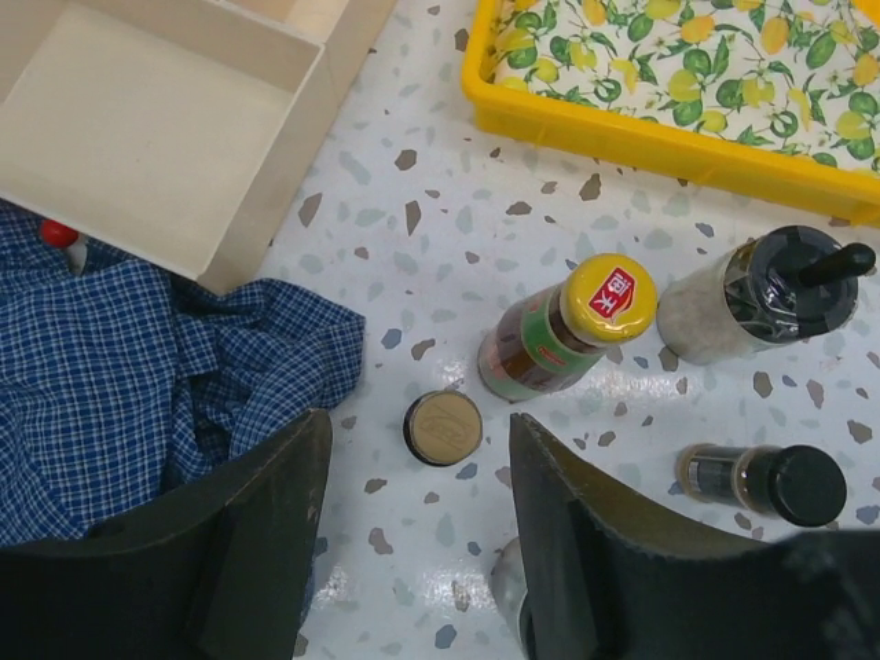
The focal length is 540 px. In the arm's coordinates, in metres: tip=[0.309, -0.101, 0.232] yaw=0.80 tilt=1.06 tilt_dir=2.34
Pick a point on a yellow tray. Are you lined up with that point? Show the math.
Yellow tray: pixel (520, 116)
Spot straight below the gripper: (418, 431)
Gap right in the picture ≈ 0.065 m
Gap up in the picture ≈ 0.210 m
Picture right, in the arm's axes = (cos(yaw), sin(yaw)) = (cos(0.80), sin(0.80)) = (0.697, 0.717)
Picture up, in the arm's axes = (-sin(yaw), cos(yaw)) = (-0.717, 0.697)
Move = gap right · picture right + gap up · picture up = 0.065 · (0.697, 0.717) + 0.210 · (-0.717, 0.697) = (-0.105, 0.193) m
Goal = tip + move = (0.309, -0.101) + (-0.105, 0.193) = (0.204, 0.092) m
Distance to move = √((-0.105)² + 0.193²) = 0.220 m
Lined up (within 0.02 m)? 0.220 ≥ 0.02, so no
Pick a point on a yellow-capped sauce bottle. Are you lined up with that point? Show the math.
Yellow-capped sauce bottle: pixel (547, 340)
Spot straight below the gripper: (418, 431)
Gap right in the picture ≈ 0.054 m
Gap up in the picture ≈ 0.038 m
Picture right, in the arm's axes = (cos(yaw), sin(yaw)) = (cos(0.80), sin(0.80)) = (0.697, 0.717)
Picture up, in the arm's axes = (-sin(yaw), cos(yaw)) = (-0.717, 0.697)
Move = gap right · picture right + gap up · picture up = 0.054 · (0.697, 0.717) + 0.038 · (-0.717, 0.697) = (0.010, 0.065) m
Goal = tip + move = (0.309, -0.101) + (0.010, 0.065) = (0.319, -0.036) m
Distance to move = √(0.010² + 0.065²) = 0.066 m
Lined up (within 0.02 m)? 0.066 ≥ 0.02, so no
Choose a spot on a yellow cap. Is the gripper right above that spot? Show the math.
Yellow cap: pixel (609, 294)
Spot straight below the gripper: (418, 431)
Gap right in the picture ≈ 0.066 m
Gap up in the picture ≈ 0.046 m
Picture right, in the arm's axes = (cos(yaw), sin(yaw)) = (cos(0.80), sin(0.80)) = (0.697, 0.717)
Picture up, in the arm's axes = (-sin(yaw), cos(yaw)) = (-0.717, 0.697)
Move = gap right · picture right + gap up · picture up = 0.066 · (0.697, 0.717) + 0.046 · (-0.717, 0.697) = (0.013, 0.079) m
Goal = tip + move = (0.309, -0.101) + (0.013, 0.079) = (0.322, -0.022) m
Distance to move = √(0.013² + 0.079²) = 0.080 m
Lined up (within 0.02 m)? 0.080 ≥ 0.02, so no
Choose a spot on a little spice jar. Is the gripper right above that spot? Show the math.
Little spice jar: pixel (795, 484)
Spot straight below the gripper: (418, 431)
Gap right in the picture ≈ 0.188 m
Gap up in the picture ≈ -0.025 m
Picture right, in the arm's axes = (cos(yaw), sin(yaw)) = (cos(0.80), sin(0.80)) = (0.697, 0.717)
Picture up, in the arm's axes = (-sin(yaw), cos(yaw)) = (-0.717, 0.697)
Move = gap right · picture right + gap up · picture up = 0.188 · (0.697, 0.717) + (-0.025) · (-0.717, 0.697) = (0.149, 0.117) m
Goal = tip + move = (0.309, -0.101) + (0.149, 0.117) = (0.458, 0.016) m
Distance to move = √(0.149² + 0.117²) = 0.189 m
Lined up (within 0.02 m)? 0.189 ≥ 0.02, so no
